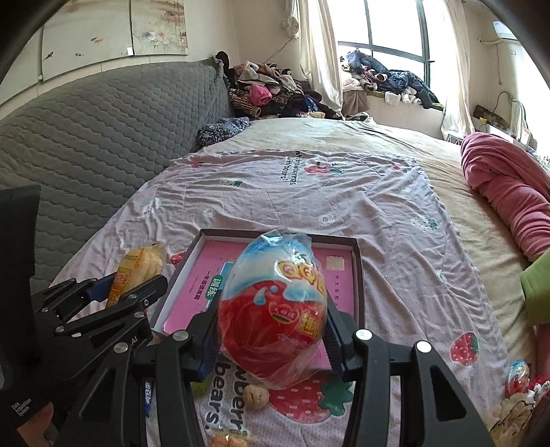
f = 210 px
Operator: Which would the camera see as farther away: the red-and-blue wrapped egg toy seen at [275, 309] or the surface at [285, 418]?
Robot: I'd go with the surface at [285, 418].
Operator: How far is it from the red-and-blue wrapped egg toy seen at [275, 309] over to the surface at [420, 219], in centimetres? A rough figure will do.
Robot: I get 49cm.
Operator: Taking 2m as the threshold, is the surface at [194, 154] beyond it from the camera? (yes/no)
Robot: no
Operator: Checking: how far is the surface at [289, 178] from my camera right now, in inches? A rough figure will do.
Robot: Roughly 23in from the viewpoint.
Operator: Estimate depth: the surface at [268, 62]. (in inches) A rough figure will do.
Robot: That's 68in.
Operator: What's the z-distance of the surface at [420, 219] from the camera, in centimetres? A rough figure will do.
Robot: Somewhere near 41cm.
